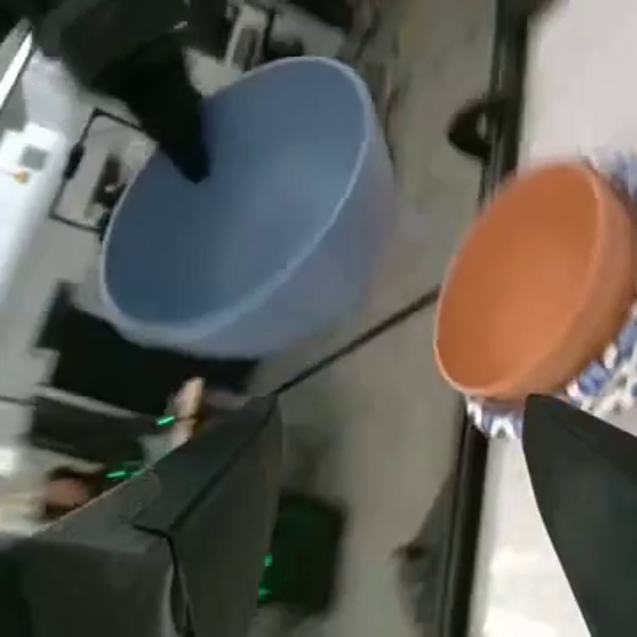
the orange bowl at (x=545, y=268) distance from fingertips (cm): 28.2
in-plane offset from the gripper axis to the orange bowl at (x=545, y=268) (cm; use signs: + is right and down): (11.3, 3.5)
